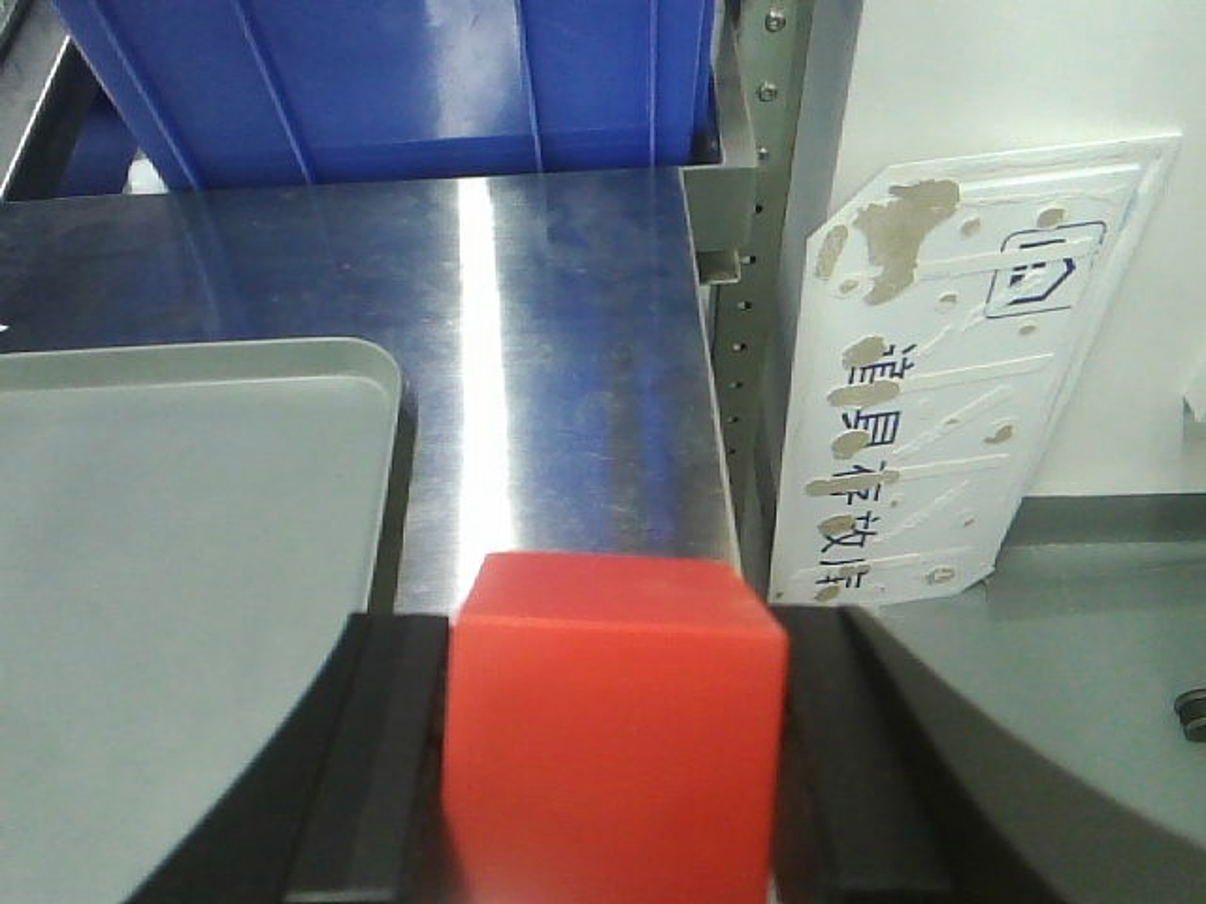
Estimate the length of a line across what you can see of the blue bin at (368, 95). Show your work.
Actual span ≈ 31.8 cm
Opposite edges: (108, 95), (713, 95)
Span in pixels = 713 − 108 = 605 px
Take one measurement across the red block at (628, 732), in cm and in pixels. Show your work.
Actual span ≈ 3.1 cm
Opposite edges: (445, 724), (782, 740)
Span in pixels = √((782 − 445)² + (740 − 724)²) = 337 px
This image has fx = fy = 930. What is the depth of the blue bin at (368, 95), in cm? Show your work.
Distance from the camera = focal length × actual span / span in pixels = 930 × 31.8 / 605 = 48.9 cm
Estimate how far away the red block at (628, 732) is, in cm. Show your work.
Distance from the camera = focal length × actual span / span in pixels = 930 × 3.1 / 337 = 8.6 cm
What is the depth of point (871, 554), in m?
1.158
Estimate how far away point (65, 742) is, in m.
0.318
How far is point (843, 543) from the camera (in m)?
1.136
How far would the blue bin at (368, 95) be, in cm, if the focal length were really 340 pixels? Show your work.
Distance from the camera = focal length × actual span / span in pixels = 340 × 31.8 / 605 = 17.9 cm
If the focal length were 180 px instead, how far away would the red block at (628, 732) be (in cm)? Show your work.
Distance from the camera = focal length × actual span / span in pixels = 180 × 3.1 / 337 = 1.7 cm
